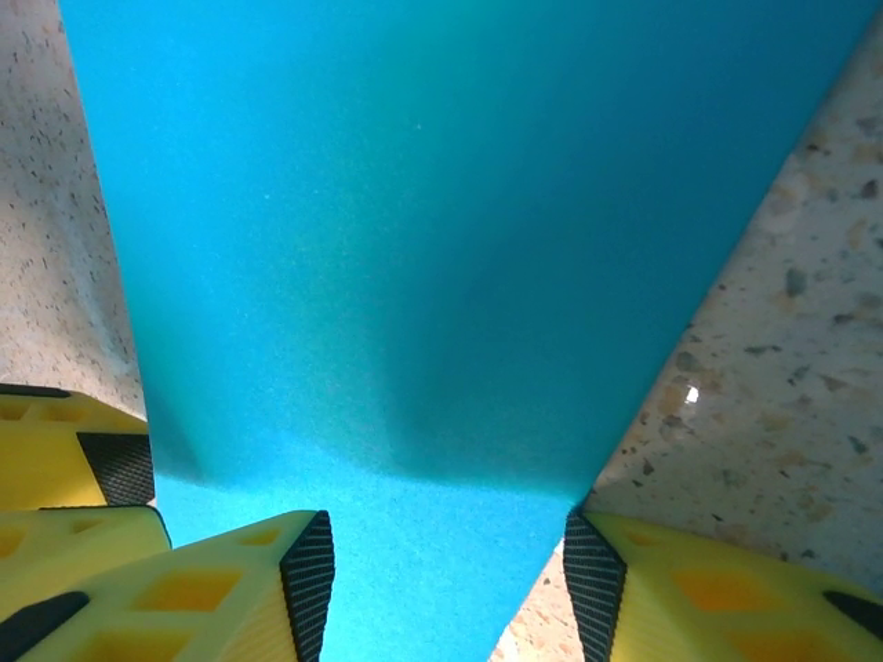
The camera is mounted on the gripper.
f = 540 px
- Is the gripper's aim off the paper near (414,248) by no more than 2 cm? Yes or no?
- No.
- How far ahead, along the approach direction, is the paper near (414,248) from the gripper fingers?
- Approximately 1.3 cm.
